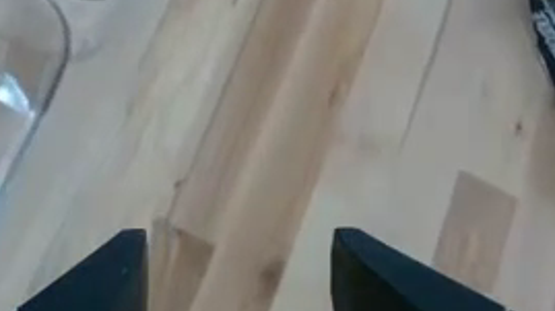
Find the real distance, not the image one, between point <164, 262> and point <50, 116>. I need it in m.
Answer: Close to 0.106 metres.
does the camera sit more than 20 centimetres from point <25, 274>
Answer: Yes.
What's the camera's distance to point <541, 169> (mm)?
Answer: Approximately 487 millimetres.
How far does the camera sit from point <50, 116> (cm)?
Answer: Maybe 37.1 centimetres.
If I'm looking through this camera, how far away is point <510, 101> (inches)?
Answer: It's about 19.4 inches away.
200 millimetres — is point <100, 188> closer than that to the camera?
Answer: No.
